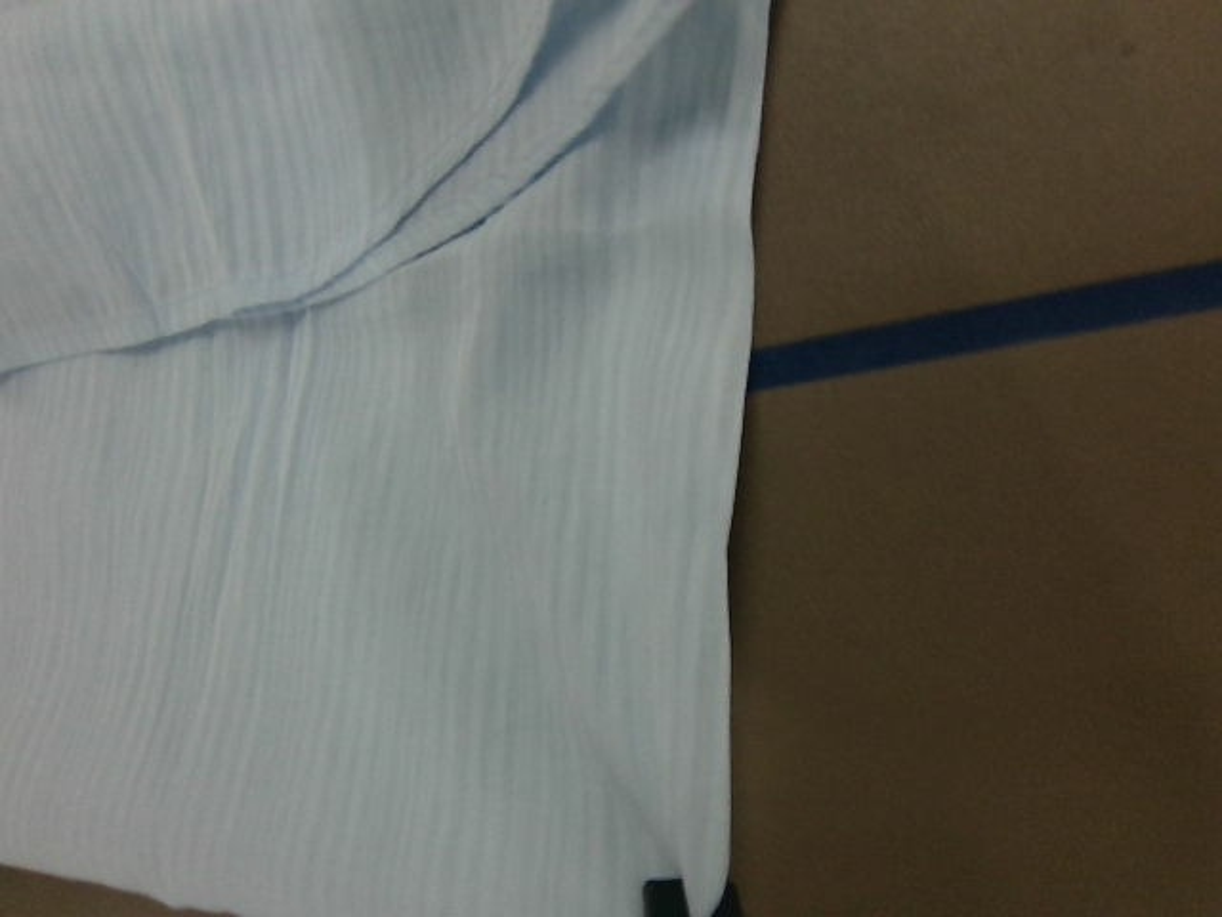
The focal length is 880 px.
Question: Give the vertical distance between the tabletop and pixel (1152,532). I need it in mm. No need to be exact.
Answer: Its height is 0 mm.

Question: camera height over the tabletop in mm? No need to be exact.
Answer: It's 204 mm up.

